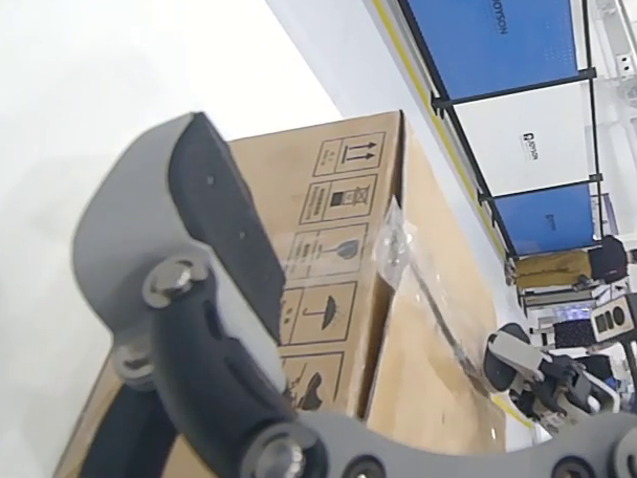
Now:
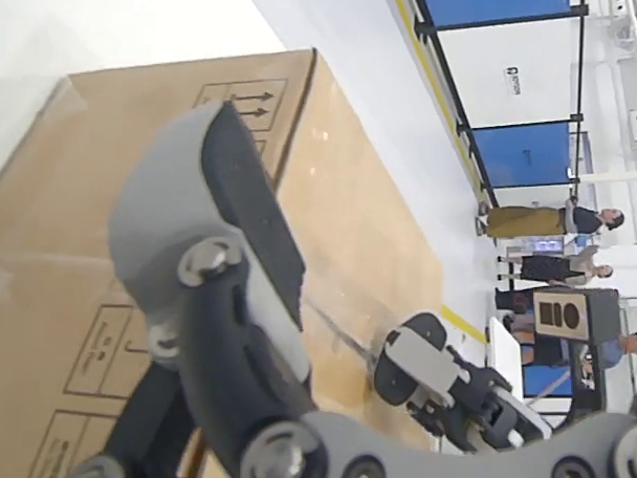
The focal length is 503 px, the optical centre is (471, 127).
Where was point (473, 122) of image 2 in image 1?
[493, 190]
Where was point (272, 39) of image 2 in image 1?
[333, 113]
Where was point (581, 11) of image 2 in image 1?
[590, 74]
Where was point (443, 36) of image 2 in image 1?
[459, 108]
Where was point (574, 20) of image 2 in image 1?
[583, 83]
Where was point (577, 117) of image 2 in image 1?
[597, 178]
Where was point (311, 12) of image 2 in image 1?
[338, 94]
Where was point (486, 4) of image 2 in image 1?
[498, 75]
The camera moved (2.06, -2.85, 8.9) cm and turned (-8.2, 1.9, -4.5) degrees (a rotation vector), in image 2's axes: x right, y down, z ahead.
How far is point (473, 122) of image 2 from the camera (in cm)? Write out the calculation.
In image 1: (493, 190)
Lens distortion: small
Corrected for the turn = (493, 190) rotated by (8.2, -1.9, 4.5) degrees = (474, 119)
Parallax in y = 119 - 122 = -3 px, too small to triangulate
Estimated depth ≈ 441.9 cm
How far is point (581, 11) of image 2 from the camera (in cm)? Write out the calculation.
In image 1: (590, 74)
Lens distortion: small
Corrected for the turn = (590, 74) rotated by (8.2, -1.9, 4.5) degrees = (582, 9)
Parallax in y = 9 - 11 = -2 px, too small to triangulate
Estimated depth ≈ 323.2 cm
